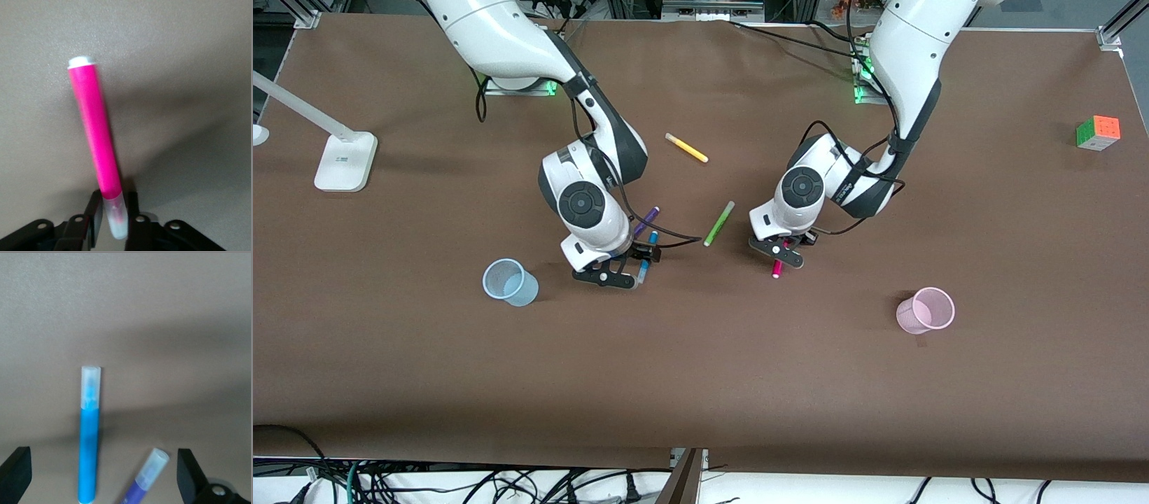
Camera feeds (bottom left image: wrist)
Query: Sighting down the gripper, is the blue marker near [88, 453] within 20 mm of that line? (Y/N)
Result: N
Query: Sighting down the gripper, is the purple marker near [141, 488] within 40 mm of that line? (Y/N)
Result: N
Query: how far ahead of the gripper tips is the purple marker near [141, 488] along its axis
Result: About 55 mm, forward only.
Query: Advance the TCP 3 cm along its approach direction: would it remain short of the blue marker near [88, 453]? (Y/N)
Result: Y
